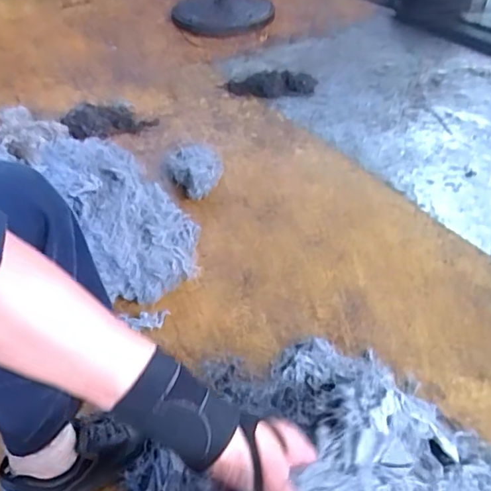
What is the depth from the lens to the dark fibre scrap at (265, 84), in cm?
156.7
